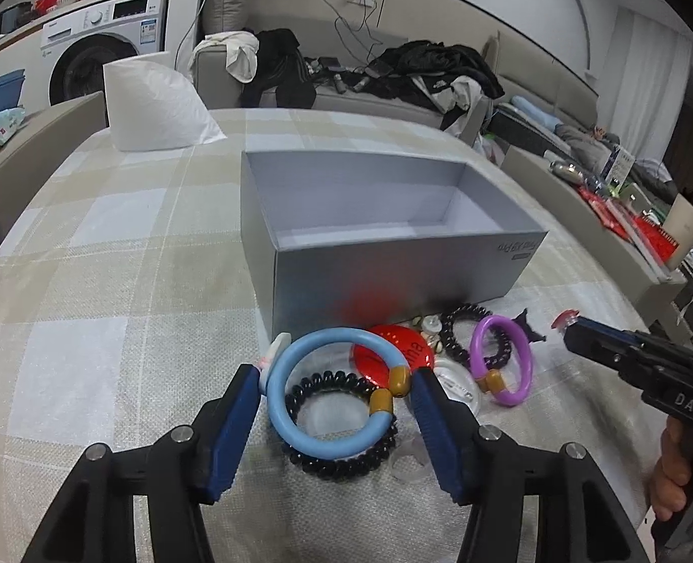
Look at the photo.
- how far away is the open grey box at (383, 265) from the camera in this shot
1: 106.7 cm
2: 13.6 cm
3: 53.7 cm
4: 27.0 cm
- 2
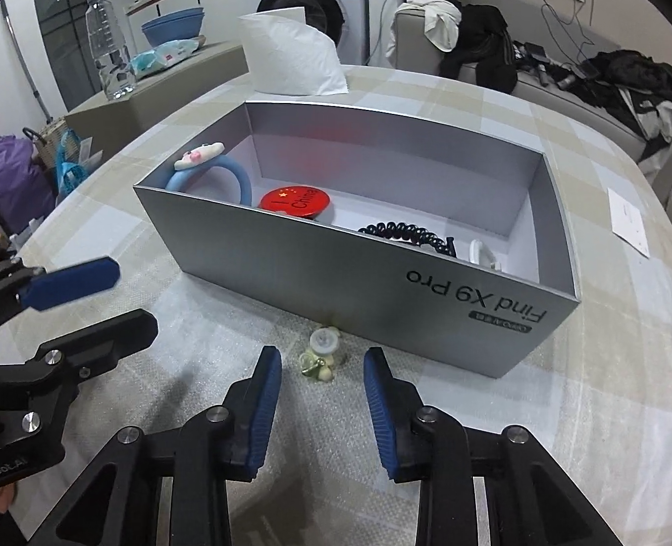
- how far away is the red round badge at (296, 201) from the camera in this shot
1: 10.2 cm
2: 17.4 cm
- 2
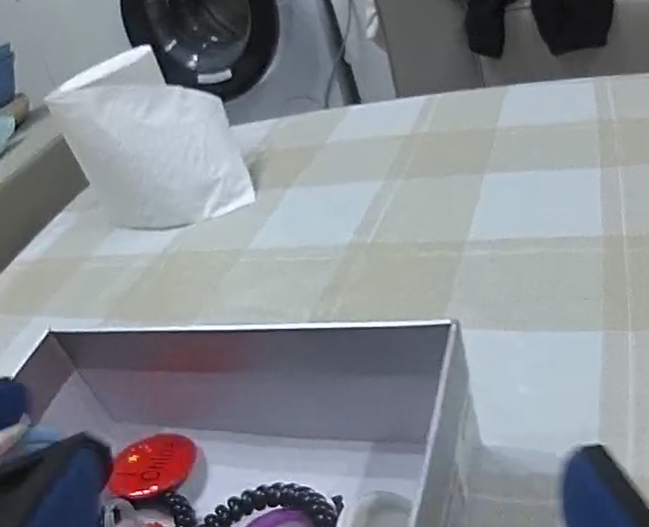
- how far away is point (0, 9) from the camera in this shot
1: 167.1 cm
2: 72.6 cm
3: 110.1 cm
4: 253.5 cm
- 1
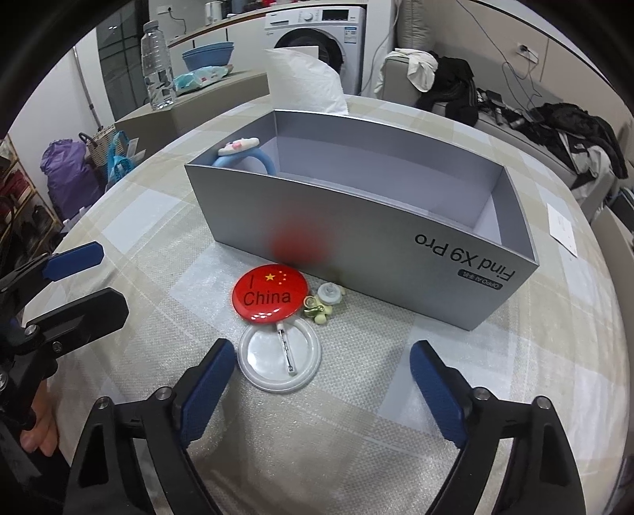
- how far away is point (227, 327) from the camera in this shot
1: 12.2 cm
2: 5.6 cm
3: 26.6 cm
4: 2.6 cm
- 1
